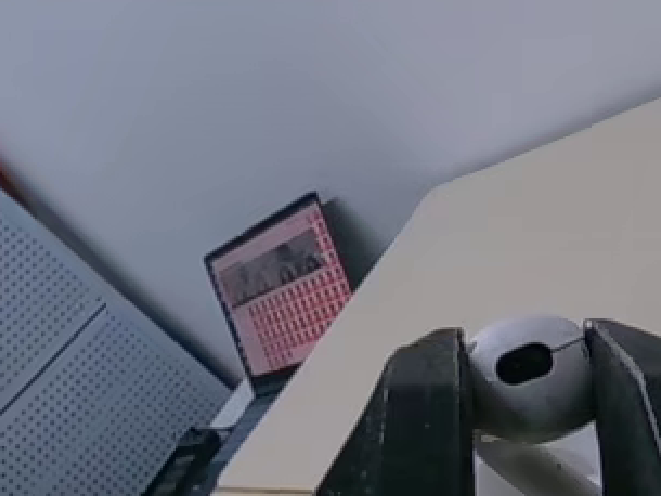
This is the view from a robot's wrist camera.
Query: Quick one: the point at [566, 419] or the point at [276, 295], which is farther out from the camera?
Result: The point at [276, 295]
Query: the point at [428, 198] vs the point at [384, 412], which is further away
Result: The point at [428, 198]
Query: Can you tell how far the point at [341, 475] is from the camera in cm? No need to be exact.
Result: 7 centimeters
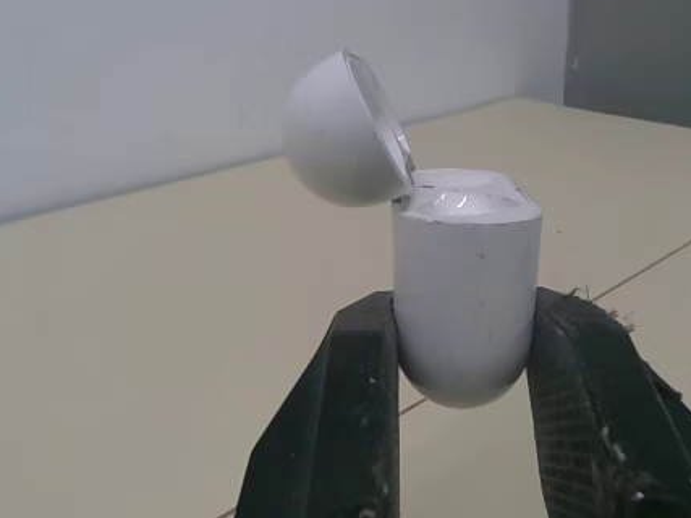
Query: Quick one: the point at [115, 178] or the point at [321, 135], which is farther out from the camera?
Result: The point at [115, 178]
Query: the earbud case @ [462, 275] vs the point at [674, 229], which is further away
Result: The point at [674, 229]
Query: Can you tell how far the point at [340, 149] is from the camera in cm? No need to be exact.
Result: 8 centimeters
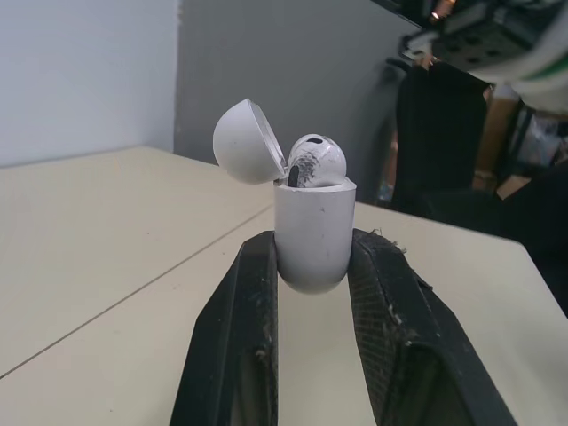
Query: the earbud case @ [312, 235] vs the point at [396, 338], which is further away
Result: The earbud case @ [312, 235]
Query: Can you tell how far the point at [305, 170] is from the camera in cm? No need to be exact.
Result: 8 centimeters
